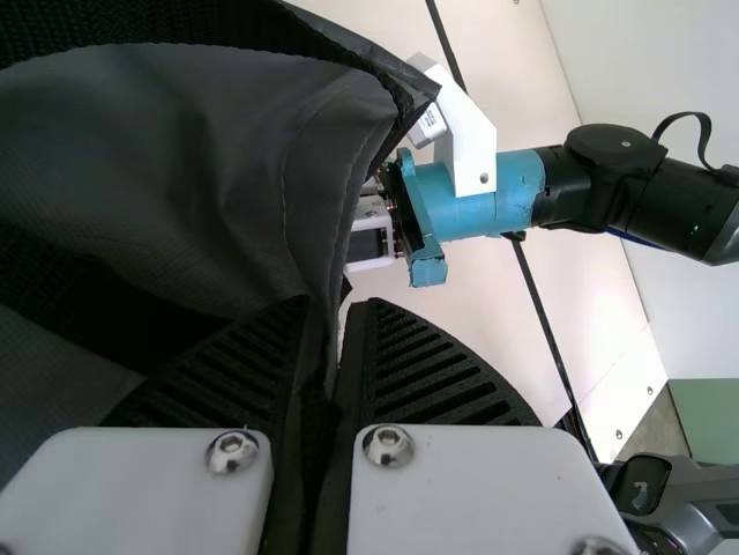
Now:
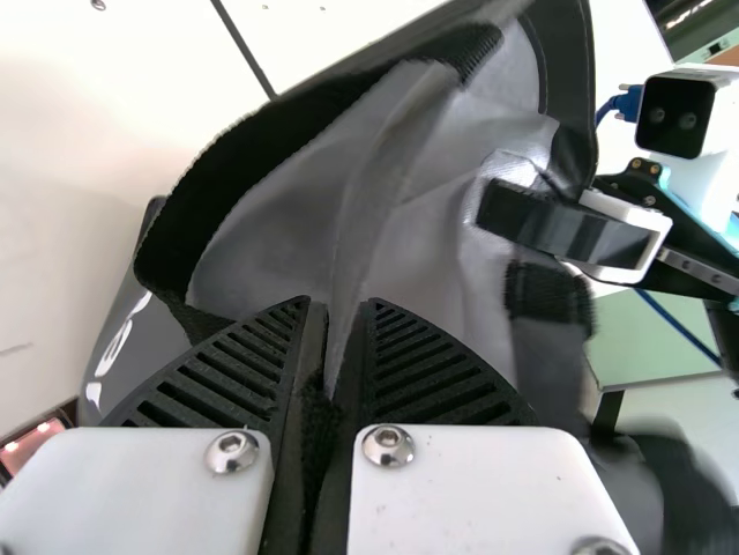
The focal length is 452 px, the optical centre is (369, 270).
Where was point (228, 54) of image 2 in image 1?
[423, 29]
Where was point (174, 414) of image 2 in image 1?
on the gripper
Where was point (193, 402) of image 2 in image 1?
on the gripper
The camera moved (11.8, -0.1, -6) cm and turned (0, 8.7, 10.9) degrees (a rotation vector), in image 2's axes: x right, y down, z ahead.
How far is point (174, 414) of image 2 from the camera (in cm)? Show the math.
Match in image 1: it moves with the camera, so can't triangulate
Depth by eye ~ 7.8 cm
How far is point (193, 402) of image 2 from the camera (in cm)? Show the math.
Match in image 1: it moves with the camera, so can't triangulate
Depth by eye ~ 8.2 cm
